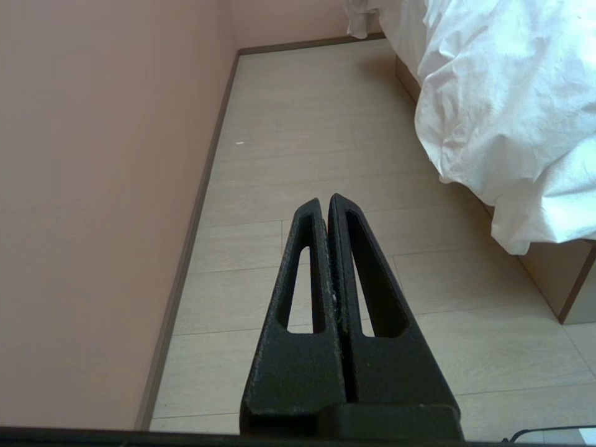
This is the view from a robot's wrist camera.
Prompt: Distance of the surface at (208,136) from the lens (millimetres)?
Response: 1520

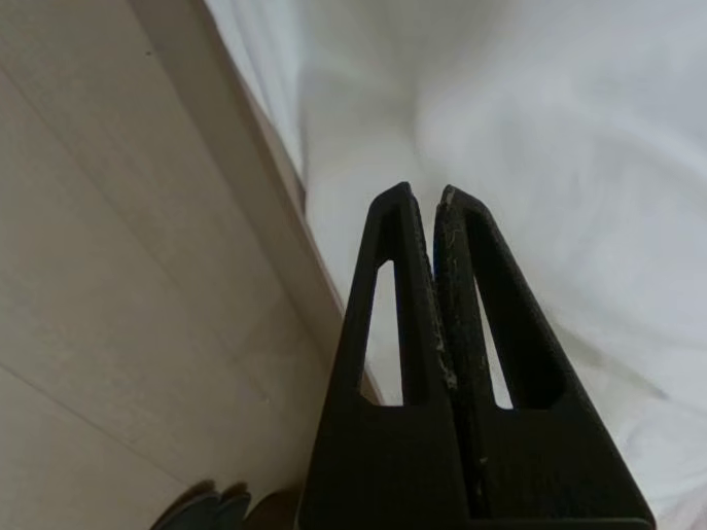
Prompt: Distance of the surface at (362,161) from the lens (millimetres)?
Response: 361

